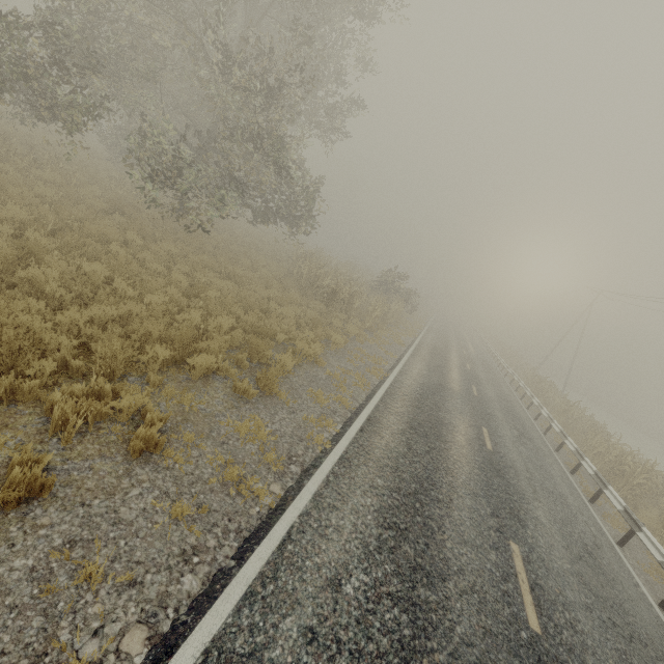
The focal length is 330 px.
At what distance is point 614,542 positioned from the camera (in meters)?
9.08

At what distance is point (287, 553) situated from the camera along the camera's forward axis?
394 cm

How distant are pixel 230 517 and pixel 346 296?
45.1ft

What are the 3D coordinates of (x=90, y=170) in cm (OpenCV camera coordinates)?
(-1193, -798, 1642)

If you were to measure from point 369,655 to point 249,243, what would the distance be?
70.0 ft

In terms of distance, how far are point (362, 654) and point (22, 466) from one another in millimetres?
3797

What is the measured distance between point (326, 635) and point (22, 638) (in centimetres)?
252

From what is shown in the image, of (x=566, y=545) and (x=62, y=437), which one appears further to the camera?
(x=566, y=545)

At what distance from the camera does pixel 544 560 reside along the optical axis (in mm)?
6285

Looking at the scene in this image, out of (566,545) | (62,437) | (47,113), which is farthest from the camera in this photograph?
(47,113)

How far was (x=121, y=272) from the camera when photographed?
8.39 m

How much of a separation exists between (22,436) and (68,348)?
167 centimetres

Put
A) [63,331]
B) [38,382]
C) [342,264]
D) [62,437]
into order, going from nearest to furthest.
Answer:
1. [62,437]
2. [38,382]
3. [63,331]
4. [342,264]

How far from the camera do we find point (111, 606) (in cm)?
288

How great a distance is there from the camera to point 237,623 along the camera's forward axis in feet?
10.1

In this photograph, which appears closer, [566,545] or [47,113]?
[566,545]

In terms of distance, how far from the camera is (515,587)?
205 inches

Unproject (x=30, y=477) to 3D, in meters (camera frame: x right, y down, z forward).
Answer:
(-2.93, 1.42, 3.23)

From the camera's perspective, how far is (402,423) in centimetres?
873

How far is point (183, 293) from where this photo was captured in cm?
968

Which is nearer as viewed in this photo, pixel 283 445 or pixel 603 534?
pixel 283 445

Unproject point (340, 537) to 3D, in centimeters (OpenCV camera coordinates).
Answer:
(12, 278, 448)

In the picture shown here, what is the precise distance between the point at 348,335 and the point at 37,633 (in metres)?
12.8
